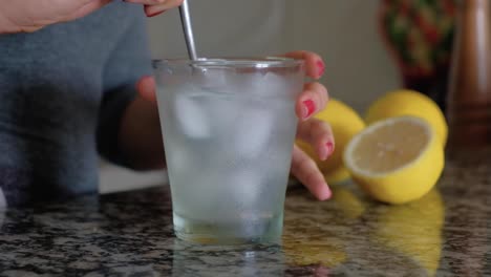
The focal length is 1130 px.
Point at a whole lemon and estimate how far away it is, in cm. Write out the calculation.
Location: (342, 137)
Opposite edges: (327, 182), (343, 103)
Size in the image = sqrt((343 - 327)^2 + (182 - 103)^2) = 81 px
Physical size: about 5.7 cm
Distance from the camera = focal length * physical size / size in the image = 1130 * 5.7 / 81 = 79.5 cm
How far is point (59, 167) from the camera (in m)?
0.806
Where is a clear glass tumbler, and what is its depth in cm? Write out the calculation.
Location: (229, 144)
Opposite edges: (229, 60), (229, 242)
Size in the image = 242 - 60 = 182 px
Physical size: about 9.4 cm
Distance from the camera = focal length * physical size / size in the image = 1130 * 9.4 / 182 = 58.4 cm
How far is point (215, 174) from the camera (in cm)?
57.7
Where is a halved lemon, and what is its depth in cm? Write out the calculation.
Location: (396, 158)
Opposite edges: (345, 165), (443, 153)
Size in the image = sqrt((443 - 345)^2 + (165 - 153)^2) = 99 px
Physical size: about 6.4 cm
Distance from the camera = focal length * physical size / size in the image = 1130 * 6.4 / 99 = 73.1 cm
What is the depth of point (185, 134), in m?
0.582
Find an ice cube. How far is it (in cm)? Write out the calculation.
Location: (253, 131)
Opposite edges: (243, 156), (263, 107)
Size in the image = sqrt((263 - 243)^2 + (156 - 107)^2) = 53 px
Physical size: about 2.7 cm
Distance from the camera = focal length * physical size / size in the image = 1130 * 2.7 / 53 = 57.6 cm
